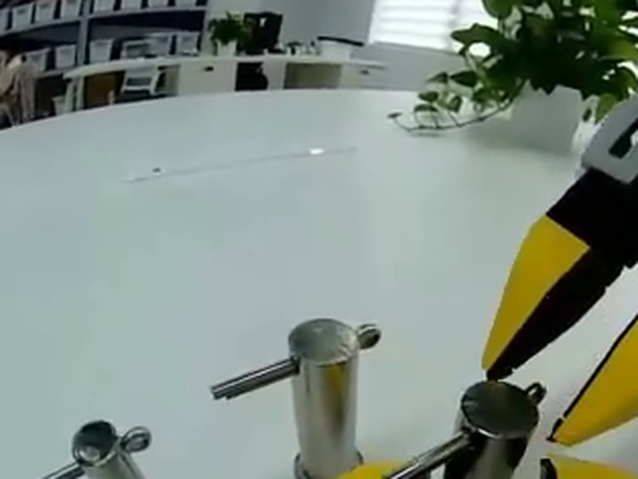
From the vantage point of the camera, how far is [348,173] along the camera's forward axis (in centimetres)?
46.3

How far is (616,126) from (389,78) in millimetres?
4139

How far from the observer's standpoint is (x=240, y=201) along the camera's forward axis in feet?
1.244

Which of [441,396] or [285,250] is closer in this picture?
[441,396]

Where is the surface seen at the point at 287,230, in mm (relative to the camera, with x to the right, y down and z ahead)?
(-24, -7, 329)

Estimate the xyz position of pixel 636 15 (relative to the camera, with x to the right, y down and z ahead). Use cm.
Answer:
(52.6, -43.8, 54.7)

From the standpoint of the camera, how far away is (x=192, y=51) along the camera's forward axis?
4.731m

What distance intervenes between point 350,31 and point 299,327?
4922 mm

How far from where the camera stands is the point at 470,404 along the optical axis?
92mm

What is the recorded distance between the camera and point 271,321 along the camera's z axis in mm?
228

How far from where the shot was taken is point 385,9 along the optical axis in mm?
3917

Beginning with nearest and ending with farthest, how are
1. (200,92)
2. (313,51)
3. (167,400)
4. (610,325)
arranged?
(167,400)
(610,325)
(200,92)
(313,51)

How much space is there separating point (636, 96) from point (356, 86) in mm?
3301

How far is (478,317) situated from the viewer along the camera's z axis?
232mm

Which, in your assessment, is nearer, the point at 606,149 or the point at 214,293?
the point at 606,149

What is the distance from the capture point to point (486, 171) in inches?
20.48

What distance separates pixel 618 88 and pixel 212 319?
2.613 ft

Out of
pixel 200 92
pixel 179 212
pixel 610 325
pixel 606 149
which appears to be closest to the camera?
pixel 606 149

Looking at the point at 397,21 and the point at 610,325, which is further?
the point at 397,21

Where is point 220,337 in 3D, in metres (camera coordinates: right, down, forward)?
(-0.053, 0.048, 0.215)

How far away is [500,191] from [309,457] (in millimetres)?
397

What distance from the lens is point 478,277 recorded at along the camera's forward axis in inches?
10.77

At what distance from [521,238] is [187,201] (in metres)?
0.296
